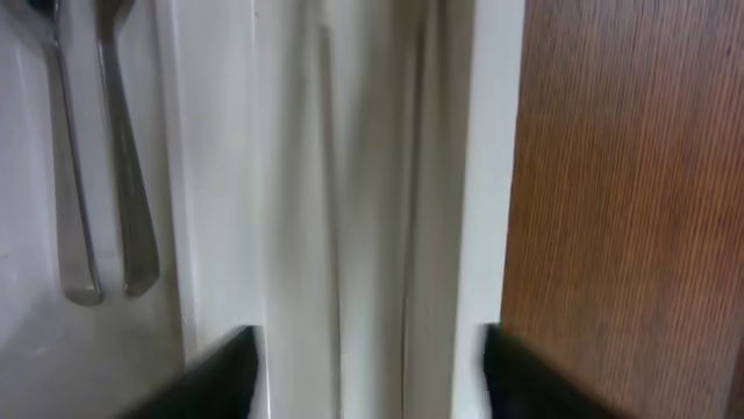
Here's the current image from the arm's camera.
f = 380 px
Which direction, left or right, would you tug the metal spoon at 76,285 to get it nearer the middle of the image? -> right
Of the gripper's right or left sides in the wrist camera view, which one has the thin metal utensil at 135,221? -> left
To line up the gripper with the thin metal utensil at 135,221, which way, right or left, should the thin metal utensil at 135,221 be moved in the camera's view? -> right
